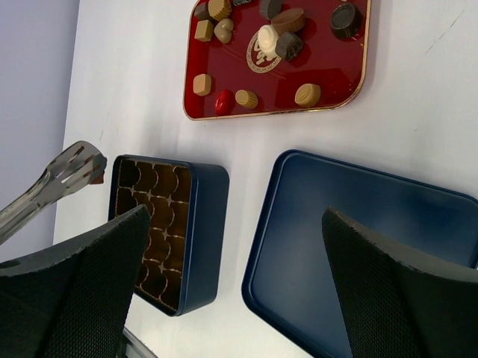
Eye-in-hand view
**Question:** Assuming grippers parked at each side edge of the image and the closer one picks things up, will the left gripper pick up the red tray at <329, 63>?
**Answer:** no

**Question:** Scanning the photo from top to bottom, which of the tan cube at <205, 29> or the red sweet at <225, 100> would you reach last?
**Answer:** the red sweet

